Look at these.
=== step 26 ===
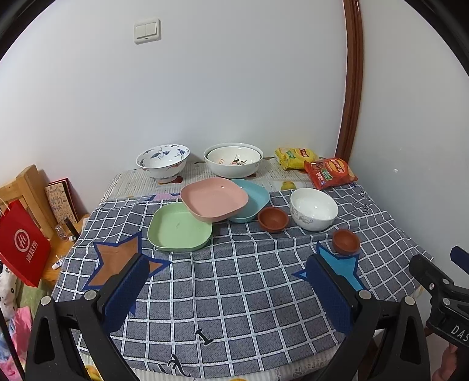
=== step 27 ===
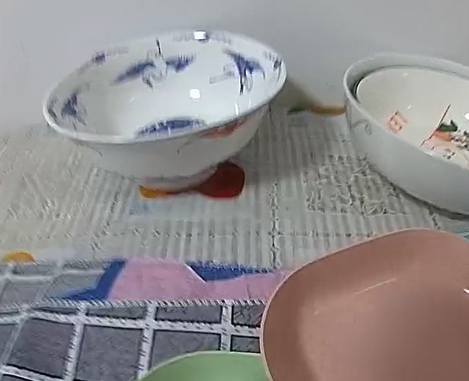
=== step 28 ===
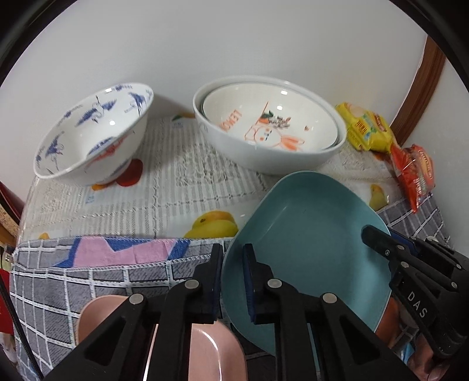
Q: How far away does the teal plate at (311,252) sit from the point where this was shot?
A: Somewhere near 13.9cm.
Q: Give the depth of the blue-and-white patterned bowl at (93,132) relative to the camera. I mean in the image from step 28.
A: I'd say 20.7cm.
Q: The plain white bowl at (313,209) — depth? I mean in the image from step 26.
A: 44.7cm.
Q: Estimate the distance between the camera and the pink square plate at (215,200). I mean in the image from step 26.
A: 45.4cm, roughly.
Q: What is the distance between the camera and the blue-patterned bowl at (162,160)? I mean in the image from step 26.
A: Its depth is about 63.8cm.
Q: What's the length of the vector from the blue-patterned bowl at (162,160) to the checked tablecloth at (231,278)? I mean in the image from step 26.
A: Straight line: 49.2cm.
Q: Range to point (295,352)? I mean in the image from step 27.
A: Point (295,352) sits about 16.9cm away.
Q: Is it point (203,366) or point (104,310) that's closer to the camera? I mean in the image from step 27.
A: Point (203,366) is nearer the lens.
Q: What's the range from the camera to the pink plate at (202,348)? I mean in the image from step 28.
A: Looks like 10.0cm.
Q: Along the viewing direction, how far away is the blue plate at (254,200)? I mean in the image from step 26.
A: 50.1cm.
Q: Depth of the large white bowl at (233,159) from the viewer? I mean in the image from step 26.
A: The large white bowl at (233,159) sits about 68.3cm away.
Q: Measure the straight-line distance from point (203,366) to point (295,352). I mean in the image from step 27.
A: Straight line: 4.9cm.
